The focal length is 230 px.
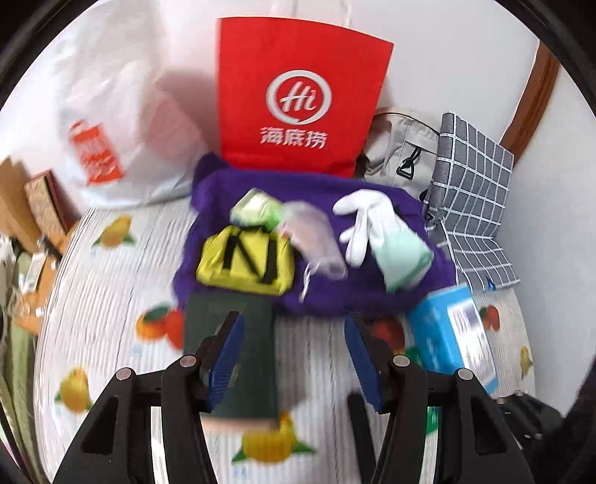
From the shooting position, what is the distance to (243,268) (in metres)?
0.250

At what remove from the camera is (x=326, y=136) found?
12.03 inches

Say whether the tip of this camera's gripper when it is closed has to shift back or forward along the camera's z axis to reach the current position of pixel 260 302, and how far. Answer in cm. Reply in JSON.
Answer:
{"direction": "forward", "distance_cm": 6.3}

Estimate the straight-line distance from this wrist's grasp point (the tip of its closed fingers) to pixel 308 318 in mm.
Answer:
130

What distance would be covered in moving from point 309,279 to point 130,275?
232 millimetres

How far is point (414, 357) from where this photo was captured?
0.243m

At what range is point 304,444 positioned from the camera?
0.578 ft

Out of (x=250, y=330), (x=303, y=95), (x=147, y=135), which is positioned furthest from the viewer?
(x=303, y=95)

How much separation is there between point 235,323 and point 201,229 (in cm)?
18.2

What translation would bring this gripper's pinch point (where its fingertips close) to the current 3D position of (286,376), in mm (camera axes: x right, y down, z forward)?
(-8, 88, 87)

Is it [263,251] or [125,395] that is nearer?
[125,395]

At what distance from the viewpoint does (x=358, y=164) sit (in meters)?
0.413

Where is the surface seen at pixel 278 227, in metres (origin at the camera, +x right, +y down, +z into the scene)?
(-0.019, -0.037, 0.270)

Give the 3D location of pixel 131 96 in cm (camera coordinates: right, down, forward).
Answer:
(-17.6, -17.5, 15.2)

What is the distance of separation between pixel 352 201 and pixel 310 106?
14.8 cm

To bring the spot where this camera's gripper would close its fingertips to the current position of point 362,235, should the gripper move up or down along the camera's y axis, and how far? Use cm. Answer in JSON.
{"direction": "up", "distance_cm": 6.2}

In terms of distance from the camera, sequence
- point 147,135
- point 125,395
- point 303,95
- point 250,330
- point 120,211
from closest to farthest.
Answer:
1. point 125,395
2. point 250,330
3. point 147,135
4. point 303,95
5. point 120,211

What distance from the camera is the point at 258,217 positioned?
0.293m

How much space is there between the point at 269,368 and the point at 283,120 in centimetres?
30.6

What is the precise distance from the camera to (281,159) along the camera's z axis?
33.9 centimetres

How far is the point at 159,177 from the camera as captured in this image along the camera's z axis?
10.61 inches

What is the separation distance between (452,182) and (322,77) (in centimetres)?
25.9

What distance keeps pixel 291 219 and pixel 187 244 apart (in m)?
0.127

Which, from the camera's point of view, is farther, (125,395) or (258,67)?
(258,67)

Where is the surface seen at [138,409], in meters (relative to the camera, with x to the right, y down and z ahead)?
(-0.054, 0.052, 0.052)

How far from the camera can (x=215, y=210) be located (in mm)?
289

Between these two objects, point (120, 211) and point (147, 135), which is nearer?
point (147, 135)
